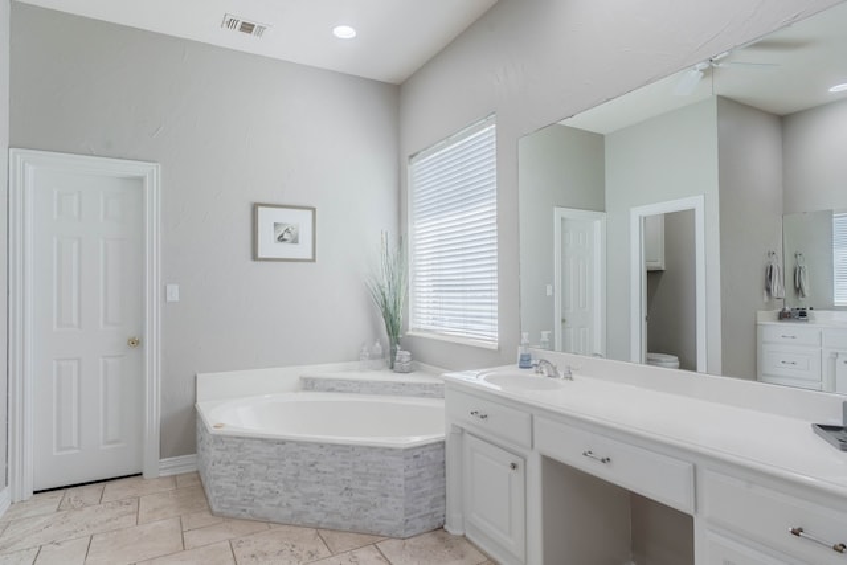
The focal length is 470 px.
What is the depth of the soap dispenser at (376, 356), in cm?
375.0
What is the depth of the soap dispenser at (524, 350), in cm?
250.0
